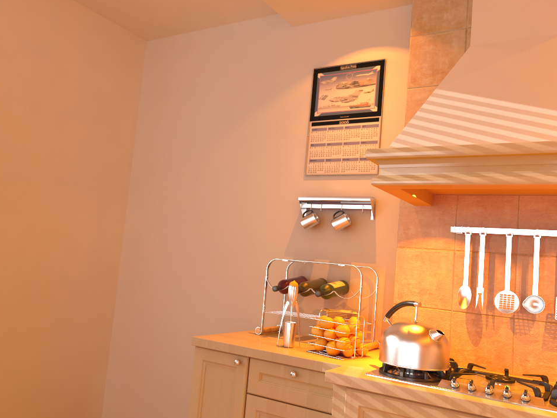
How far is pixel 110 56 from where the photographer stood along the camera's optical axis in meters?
3.39

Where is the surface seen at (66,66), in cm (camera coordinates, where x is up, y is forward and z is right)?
(85, 311, -127)

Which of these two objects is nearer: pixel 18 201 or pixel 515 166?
pixel 515 166

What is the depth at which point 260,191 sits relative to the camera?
9.79 ft

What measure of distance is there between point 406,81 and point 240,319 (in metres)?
1.56

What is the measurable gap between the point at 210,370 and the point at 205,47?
2.06 metres

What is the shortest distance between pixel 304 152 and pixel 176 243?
102cm

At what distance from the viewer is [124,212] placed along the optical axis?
11.6 feet

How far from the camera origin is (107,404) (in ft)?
11.1

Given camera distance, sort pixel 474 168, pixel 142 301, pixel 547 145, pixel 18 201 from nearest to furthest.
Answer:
1. pixel 547 145
2. pixel 474 168
3. pixel 18 201
4. pixel 142 301

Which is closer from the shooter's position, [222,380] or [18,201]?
[222,380]

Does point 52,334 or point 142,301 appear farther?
point 142,301

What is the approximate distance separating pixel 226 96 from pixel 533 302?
206cm

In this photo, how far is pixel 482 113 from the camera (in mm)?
1844

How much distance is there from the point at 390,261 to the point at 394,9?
1.30 meters

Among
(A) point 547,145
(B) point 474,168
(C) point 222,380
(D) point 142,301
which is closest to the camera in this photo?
(A) point 547,145

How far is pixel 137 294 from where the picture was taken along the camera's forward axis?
3374 millimetres

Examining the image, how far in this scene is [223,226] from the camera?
309 cm

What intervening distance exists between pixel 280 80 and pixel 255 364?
163 cm

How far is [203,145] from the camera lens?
3.25m

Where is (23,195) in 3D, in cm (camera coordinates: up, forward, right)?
(7, 290, -142)

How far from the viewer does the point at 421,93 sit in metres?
2.41

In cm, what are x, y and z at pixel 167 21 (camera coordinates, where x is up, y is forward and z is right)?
(119, 332, -71)
